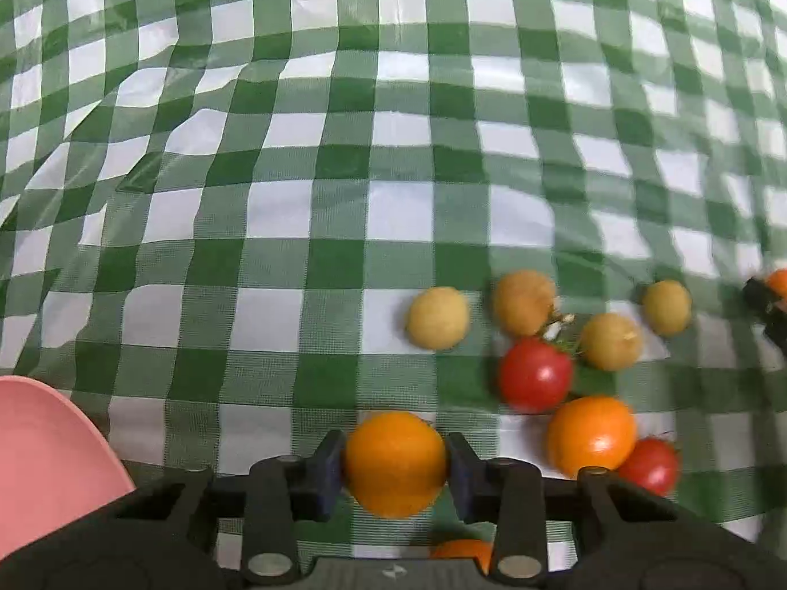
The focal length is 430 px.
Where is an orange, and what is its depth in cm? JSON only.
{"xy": [394, 460], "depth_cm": 12.3}
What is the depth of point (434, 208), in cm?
20.5
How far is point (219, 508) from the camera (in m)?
0.088
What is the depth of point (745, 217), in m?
0.211
